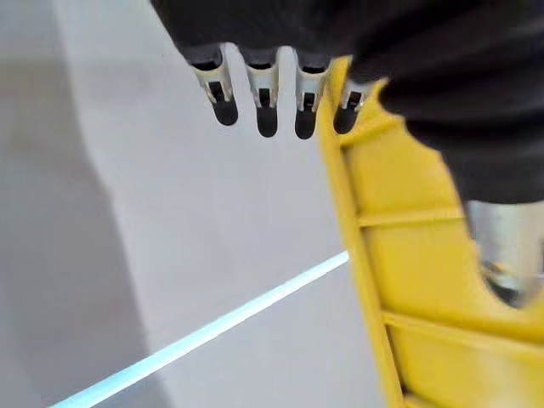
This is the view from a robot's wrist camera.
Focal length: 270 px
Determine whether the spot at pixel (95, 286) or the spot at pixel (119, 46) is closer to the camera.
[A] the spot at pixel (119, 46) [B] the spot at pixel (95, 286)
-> B
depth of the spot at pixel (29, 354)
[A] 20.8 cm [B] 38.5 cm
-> B
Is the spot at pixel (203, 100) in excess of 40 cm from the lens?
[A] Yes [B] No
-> A
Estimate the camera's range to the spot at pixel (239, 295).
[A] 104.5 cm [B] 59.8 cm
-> B
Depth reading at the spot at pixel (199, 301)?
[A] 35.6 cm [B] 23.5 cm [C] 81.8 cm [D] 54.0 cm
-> D
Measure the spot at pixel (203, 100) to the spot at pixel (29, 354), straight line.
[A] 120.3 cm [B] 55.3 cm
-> B
